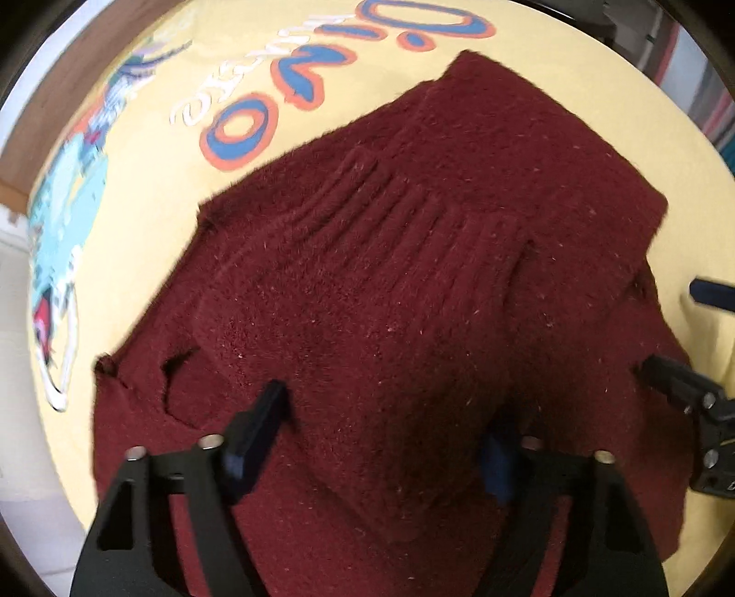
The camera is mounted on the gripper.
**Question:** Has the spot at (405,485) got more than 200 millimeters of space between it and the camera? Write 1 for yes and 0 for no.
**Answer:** 0

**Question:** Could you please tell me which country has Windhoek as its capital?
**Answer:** Namibia

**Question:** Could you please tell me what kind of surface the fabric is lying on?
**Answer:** A yellow surface with colorful printed designs

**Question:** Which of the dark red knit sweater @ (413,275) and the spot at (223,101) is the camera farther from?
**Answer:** the spot at (223,101)

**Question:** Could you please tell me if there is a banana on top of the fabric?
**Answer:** No, there isn't

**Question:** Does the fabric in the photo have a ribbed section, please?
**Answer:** Yes, part of the fabric has visible ribbing.

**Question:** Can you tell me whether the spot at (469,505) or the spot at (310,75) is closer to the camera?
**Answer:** the spot at (469,505)

